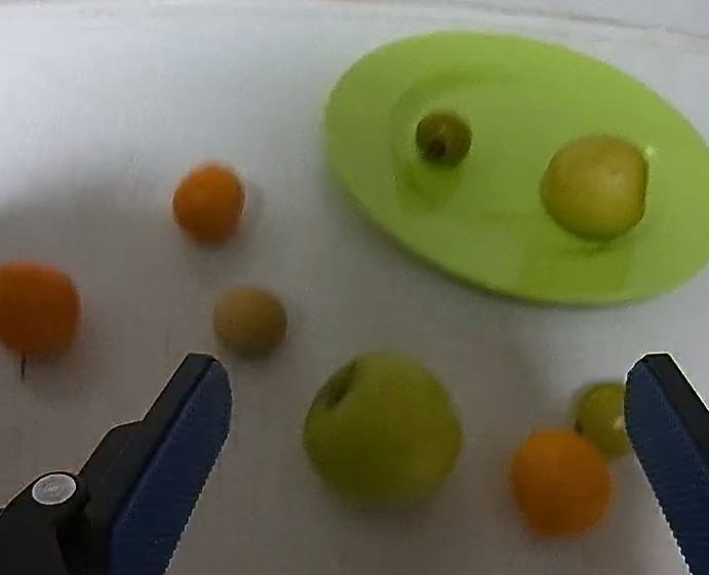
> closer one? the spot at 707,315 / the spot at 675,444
the spot at 675,444
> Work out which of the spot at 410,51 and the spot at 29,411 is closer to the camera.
the spot at 29,411
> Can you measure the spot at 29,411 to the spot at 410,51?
290 millimeters
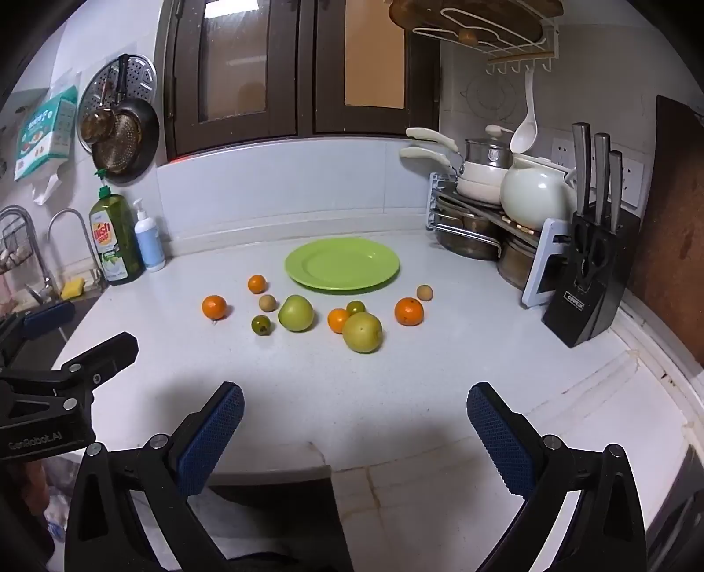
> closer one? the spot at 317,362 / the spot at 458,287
the spot at 317,362
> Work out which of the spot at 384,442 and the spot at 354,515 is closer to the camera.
the spot at 354,515
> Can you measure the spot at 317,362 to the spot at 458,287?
309 millimeters
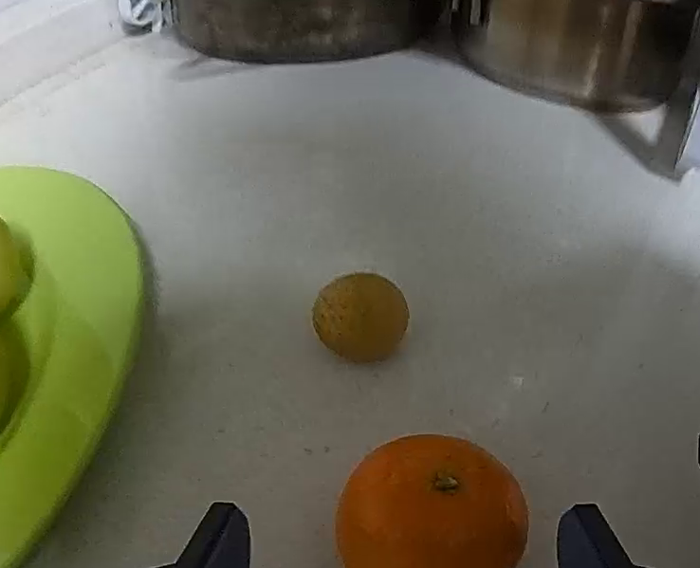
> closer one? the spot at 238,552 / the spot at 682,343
the spot at 238,552
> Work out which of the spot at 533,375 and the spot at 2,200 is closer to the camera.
the spot at 533,375
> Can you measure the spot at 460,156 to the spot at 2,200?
211 millimeters
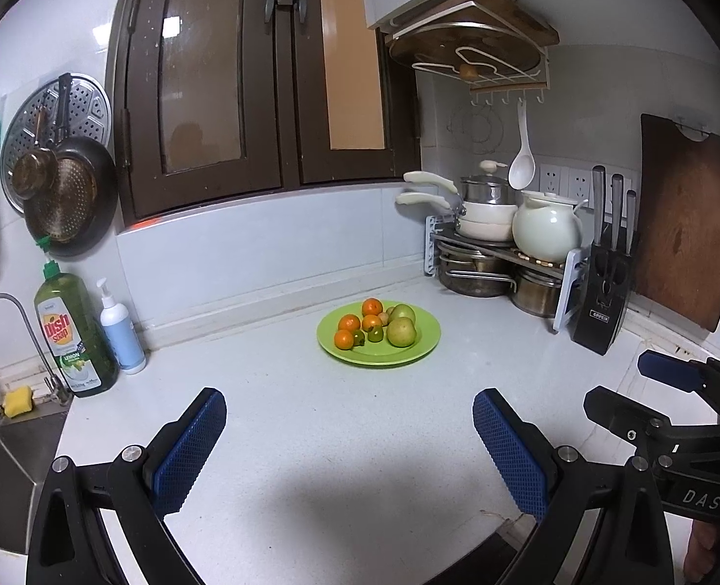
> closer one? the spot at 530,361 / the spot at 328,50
the spot at 530,361
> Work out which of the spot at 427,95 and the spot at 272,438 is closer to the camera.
the spot at 272,438
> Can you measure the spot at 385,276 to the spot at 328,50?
620 millimeters
